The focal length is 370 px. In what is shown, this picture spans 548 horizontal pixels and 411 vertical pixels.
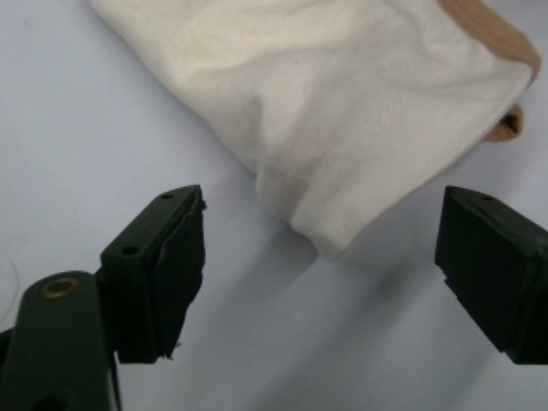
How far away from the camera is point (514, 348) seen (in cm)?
6.7

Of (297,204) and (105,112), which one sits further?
(105,112)

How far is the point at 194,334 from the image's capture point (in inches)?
4.56

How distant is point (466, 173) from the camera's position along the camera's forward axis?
0.421 ft

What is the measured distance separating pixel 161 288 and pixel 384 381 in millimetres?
74

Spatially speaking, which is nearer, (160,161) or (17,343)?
(17,343)

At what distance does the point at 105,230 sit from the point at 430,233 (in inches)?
4.37

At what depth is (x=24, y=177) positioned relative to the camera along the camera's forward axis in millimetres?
141

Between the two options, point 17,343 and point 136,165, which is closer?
point 17,343

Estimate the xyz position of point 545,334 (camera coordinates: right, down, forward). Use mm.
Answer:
(49, 24, 64)

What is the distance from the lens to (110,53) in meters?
0.161

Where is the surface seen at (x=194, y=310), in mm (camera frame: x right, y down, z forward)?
(-25, 33, 119)

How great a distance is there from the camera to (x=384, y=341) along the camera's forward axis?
0.365 feet

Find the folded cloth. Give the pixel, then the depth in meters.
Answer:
(334, 110), 0.093 meters

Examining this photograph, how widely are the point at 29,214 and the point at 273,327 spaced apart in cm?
9.4

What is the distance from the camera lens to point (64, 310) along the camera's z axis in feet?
0.206

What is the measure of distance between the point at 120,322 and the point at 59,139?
104mm

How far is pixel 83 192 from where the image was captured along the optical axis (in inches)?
5.40
